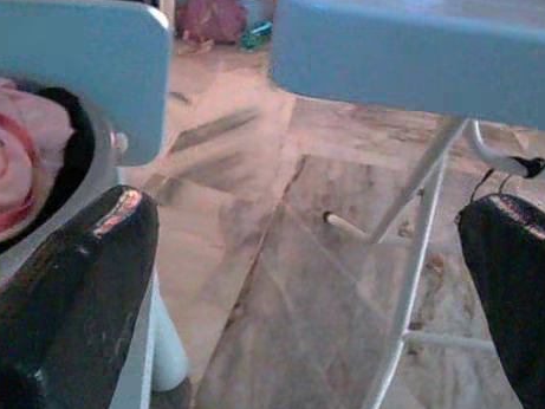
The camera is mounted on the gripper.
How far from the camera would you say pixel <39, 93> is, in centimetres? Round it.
43 centimetres

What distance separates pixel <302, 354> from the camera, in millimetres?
888 millimetres

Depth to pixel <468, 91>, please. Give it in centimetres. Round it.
20 centimetres

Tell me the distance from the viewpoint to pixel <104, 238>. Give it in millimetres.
77 millimetres

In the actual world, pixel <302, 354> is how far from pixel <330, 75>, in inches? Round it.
30 inches

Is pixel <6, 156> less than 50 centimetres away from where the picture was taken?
Yes

